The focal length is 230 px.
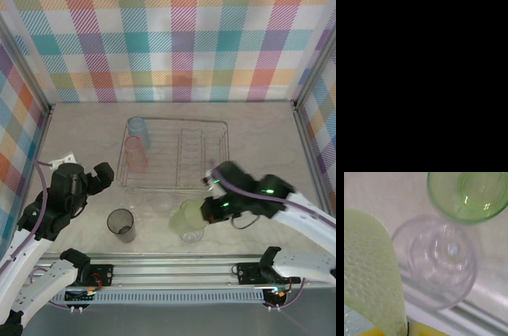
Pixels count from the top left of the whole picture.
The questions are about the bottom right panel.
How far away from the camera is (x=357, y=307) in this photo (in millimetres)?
69

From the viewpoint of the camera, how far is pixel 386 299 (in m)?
0.082

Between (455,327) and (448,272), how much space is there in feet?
0.235

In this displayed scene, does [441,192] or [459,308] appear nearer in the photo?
[441,192]

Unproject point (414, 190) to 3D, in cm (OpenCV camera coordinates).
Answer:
(-1.4, -8.1, 29.4)

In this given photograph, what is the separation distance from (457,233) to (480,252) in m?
0.035

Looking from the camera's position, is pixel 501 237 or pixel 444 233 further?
pixel 444 233

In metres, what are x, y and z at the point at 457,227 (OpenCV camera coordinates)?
(0.036, -0.032, 0.283)

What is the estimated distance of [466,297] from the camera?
0.293m

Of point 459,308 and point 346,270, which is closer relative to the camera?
point 346,270

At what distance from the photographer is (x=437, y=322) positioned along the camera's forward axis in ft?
1.024

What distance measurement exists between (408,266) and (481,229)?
10.6 centimetres

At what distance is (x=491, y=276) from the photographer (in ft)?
0.913

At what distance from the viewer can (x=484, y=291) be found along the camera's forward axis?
284 mm

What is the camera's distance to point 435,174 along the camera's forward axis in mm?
210

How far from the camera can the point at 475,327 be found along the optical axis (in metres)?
0.294

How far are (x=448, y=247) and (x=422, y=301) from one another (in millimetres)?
81
